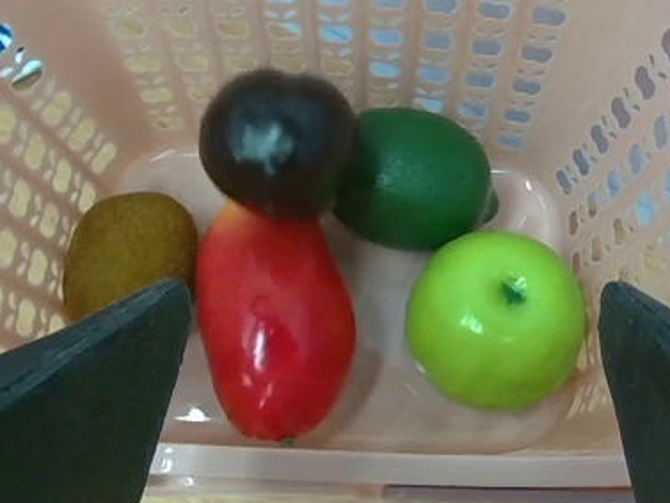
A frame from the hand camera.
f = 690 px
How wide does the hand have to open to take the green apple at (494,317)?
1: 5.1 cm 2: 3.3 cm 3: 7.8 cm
3: 7.8 cm
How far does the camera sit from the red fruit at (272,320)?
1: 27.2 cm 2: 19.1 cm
1: 27.2 cm
